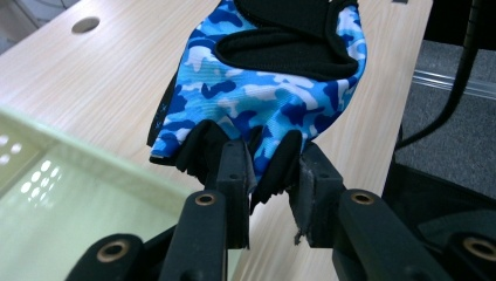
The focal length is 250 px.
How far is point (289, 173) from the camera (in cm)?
8.8
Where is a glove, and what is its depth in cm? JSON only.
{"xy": [270, 68], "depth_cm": 9.0}
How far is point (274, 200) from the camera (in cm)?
23.5
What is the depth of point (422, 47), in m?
1.139
